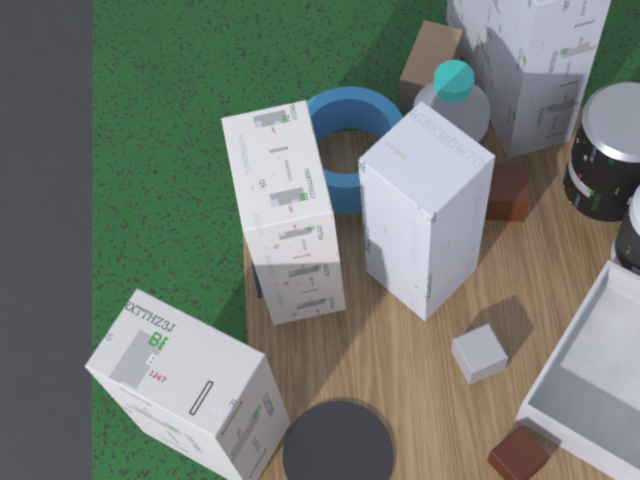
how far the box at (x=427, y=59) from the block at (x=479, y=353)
That's roughly 27.0cm.
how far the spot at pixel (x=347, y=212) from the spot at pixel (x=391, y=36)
That's roughly 19.6cm.
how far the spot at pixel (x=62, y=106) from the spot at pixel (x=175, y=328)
That's roughly 135.1cm.
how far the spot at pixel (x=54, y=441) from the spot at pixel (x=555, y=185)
That's roughly 105.4cm.
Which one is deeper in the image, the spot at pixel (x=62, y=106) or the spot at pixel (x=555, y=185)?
It's the spot at pixel (x=62, y=106).
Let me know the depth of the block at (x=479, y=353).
Roughly 76.9cm from the viewpoint.
